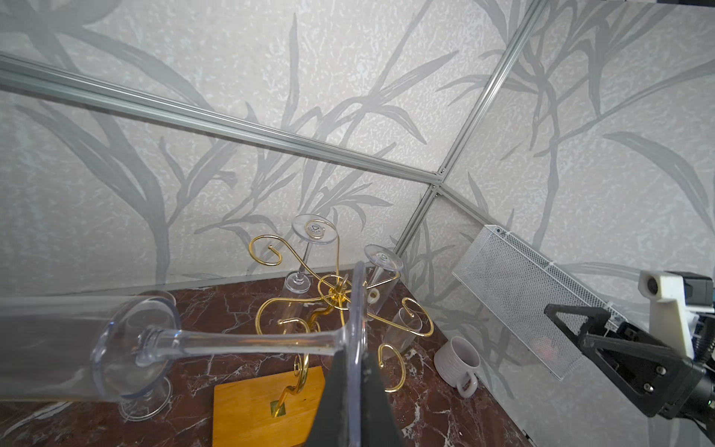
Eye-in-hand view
From the camera's viewpoint, the farther of point (x=455, y=390) and point (x=97, y=185) is point (x=455, y=390).
A straight line from point (x=261, y=108) to point (x=97, y=185) would be 31.1 cm long.
Between point (x=76, y=140) and point (x=600, y=15), the one that comes first in depth is point (x=76, y=140).
distance from point (x=629, y=388) to point (x=600, y=15) is roughly 82.0 cm
The actual distance between point (x=76, y=140) and point (x=570, y=309) is close to 79.3 cm.
Point (x=261, y=108) is at a depth of 51.1 cm.
